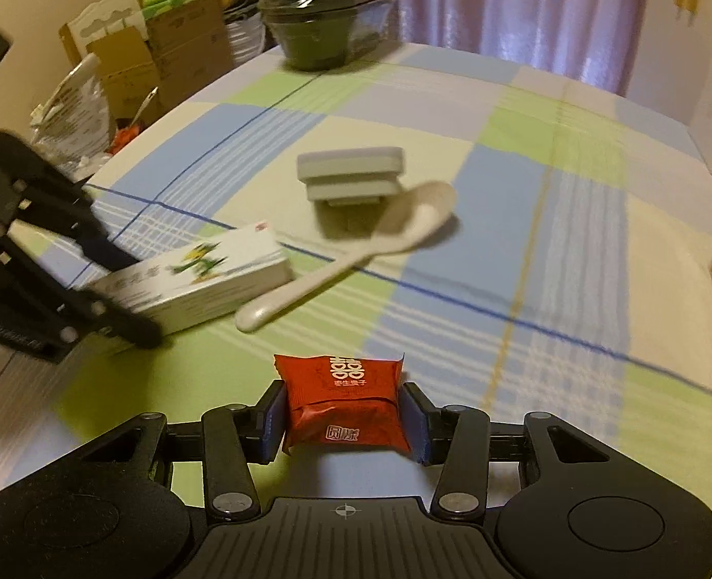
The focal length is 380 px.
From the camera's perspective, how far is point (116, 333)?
167mm

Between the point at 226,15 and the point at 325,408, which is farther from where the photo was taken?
the point at 226,15

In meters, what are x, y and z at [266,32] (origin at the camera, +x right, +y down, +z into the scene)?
(-0.339, -1.003, 1.232)

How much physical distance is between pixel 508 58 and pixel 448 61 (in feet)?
3.13

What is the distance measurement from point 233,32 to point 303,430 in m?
1.43

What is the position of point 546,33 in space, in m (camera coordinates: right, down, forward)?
(0.657, -0.876, 0.987)

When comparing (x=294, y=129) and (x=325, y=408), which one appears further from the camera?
(x=294, y=129)

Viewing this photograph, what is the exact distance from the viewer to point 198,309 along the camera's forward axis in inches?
7.88

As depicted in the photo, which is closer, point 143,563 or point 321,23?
point 143,563

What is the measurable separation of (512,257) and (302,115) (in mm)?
253

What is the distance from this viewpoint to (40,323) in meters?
0.11

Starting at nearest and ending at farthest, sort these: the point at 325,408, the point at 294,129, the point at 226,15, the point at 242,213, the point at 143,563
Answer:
the point at 143,563 → the point at 325,408 → the point at 242,213 → the point at 294,129 → the point at 226,15

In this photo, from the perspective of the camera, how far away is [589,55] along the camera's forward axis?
965 mm

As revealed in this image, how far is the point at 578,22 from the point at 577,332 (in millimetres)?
1306

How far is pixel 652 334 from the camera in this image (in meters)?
0.19

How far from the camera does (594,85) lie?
3.401ft

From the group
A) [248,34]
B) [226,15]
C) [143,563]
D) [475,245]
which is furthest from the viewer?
[248,34]

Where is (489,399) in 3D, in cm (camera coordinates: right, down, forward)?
(6.5, 5.3, 17.4)

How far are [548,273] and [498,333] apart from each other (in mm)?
60

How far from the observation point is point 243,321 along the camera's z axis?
20.4cm

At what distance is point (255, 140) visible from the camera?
1.100 ft

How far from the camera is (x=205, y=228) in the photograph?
0.26 meters

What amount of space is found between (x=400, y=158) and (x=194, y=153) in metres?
0.22
